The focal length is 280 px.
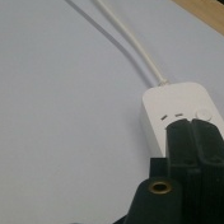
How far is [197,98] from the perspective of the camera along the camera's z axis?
260mm

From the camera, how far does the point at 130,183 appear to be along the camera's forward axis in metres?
0.240

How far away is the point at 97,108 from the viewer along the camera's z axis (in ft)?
0.974

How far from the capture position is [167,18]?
40.3 cm

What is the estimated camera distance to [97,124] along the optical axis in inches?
11.17

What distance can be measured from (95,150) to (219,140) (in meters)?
0.189

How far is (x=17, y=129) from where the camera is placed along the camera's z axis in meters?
0.282

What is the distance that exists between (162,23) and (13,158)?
267mm

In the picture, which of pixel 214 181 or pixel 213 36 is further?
pixel 213 36

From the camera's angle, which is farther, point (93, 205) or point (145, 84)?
point (145, 84)

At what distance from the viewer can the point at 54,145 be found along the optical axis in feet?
0.880

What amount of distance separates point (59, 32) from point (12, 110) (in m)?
0.136

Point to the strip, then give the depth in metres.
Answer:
(175,103), 0.256 metres

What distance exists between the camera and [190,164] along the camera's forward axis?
74 mm

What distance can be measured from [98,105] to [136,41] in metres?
0.112

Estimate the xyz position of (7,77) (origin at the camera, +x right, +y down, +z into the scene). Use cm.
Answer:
(-11.3, -3.8, 32.9)

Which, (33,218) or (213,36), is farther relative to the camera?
(213,36)

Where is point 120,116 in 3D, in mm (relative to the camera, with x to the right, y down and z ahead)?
(10, 5, 289)
